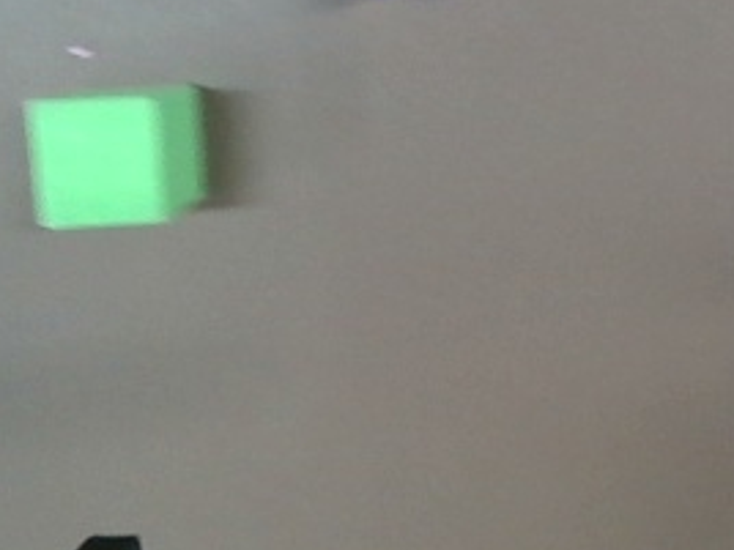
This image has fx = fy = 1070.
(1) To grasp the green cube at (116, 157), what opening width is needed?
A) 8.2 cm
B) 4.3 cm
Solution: A)
